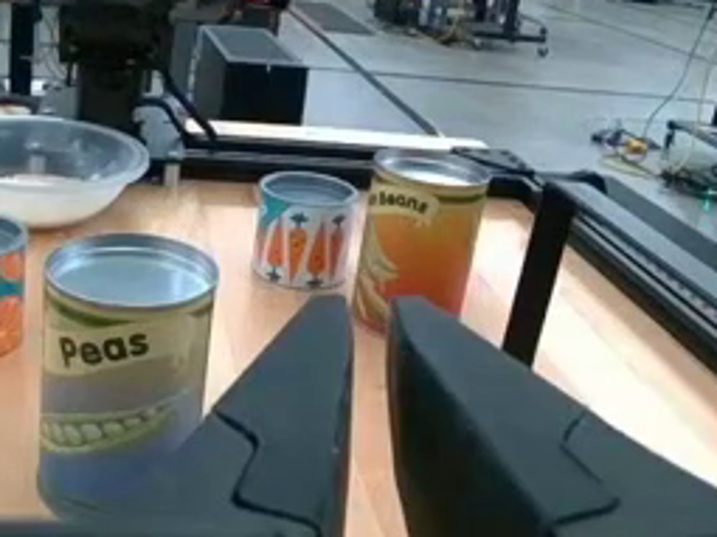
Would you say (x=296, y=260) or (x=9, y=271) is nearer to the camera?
(x=9, y=271)

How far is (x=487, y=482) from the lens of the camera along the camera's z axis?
0.248 ft

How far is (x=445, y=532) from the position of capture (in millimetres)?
88

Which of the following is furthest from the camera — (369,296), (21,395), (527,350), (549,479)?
(369,296)

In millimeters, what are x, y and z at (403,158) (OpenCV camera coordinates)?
(25, -66, 541)

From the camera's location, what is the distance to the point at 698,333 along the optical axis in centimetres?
58.5

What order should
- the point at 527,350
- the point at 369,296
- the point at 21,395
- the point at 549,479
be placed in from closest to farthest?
the point at 549,479 → the point at 527,350 → the point at 21,395 → the point at 369,296

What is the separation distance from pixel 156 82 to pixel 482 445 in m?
0.77

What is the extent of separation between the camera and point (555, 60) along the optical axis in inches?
201.05

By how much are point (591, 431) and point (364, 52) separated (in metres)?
4.94

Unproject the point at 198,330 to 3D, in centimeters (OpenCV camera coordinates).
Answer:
(-6.1, 2.3, 34.4)

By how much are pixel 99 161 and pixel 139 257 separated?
34.1 centimetres

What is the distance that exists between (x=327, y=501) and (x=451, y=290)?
0.48m

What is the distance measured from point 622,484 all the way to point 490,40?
18.181 ft

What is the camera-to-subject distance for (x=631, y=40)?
532.1cm

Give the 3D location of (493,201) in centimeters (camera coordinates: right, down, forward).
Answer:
(11.6, -6.1, 81.1)

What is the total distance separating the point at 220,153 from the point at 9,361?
361 millimetres

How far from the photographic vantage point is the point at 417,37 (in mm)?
5203

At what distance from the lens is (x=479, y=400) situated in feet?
0.27

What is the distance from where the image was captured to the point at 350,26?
5.31 metres

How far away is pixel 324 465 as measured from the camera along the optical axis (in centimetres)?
6.8

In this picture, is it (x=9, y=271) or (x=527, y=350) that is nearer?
(x=527, y=350)
